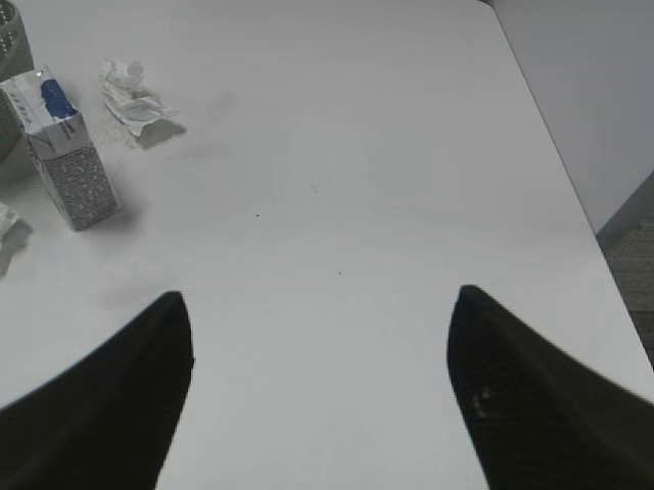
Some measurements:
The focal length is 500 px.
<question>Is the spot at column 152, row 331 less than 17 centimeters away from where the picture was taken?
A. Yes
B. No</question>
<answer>A. Yes</answer>
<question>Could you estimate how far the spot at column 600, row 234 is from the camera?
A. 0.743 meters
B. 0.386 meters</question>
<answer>B. 0.386 meters</answer>
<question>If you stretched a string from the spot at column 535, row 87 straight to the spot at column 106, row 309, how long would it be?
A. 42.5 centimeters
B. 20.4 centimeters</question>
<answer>A. 42.5 centimeters</answer>
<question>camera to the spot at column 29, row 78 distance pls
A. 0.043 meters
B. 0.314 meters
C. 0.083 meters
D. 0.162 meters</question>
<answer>B. 0.314 meters</answer>
